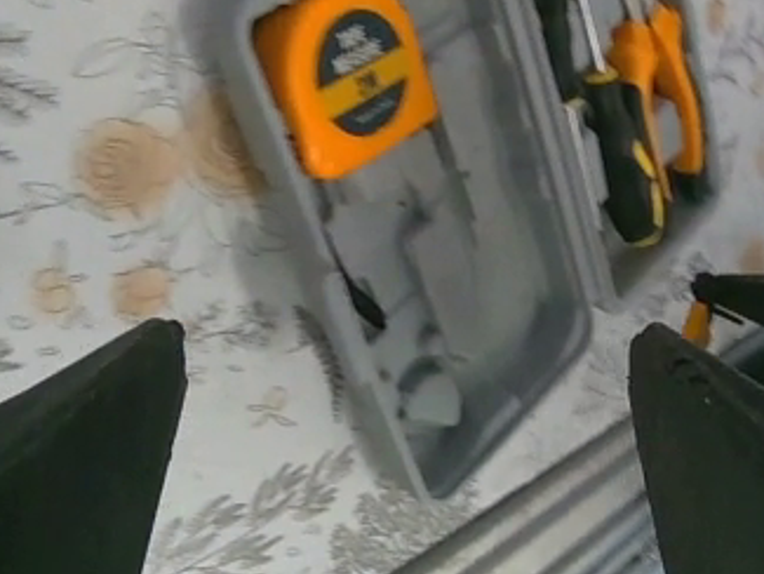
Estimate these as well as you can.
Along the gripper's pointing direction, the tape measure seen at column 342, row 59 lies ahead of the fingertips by 14.2 centimetres.
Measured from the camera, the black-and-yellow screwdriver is 40.0 centimetres away.
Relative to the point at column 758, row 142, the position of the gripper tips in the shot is lower.
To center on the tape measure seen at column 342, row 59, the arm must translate left.
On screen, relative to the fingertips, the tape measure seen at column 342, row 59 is higher.
